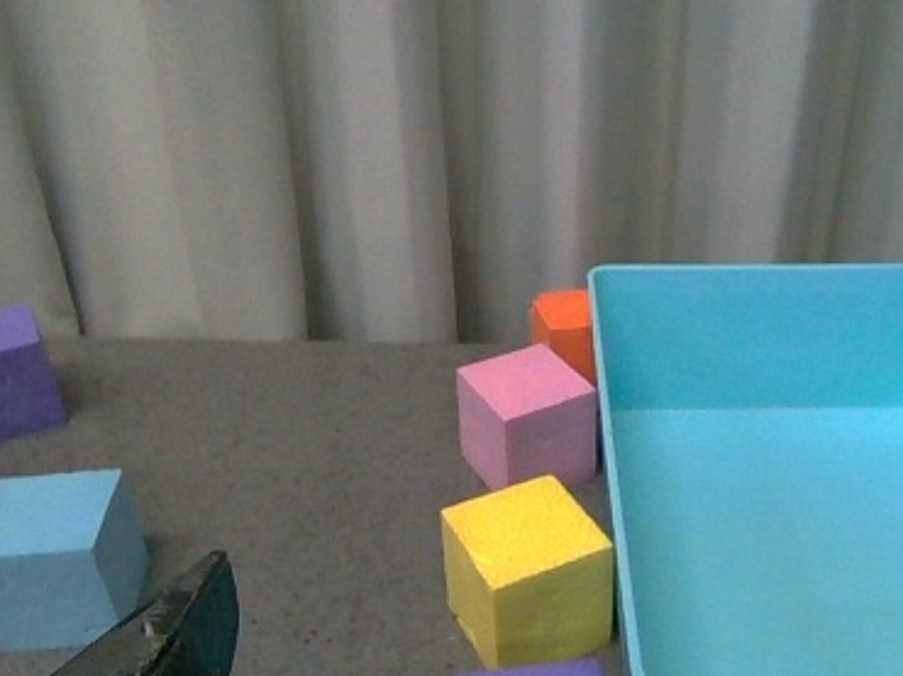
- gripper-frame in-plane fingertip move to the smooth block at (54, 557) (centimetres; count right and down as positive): [-22.3, 22.2]
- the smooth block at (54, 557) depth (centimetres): 43.1
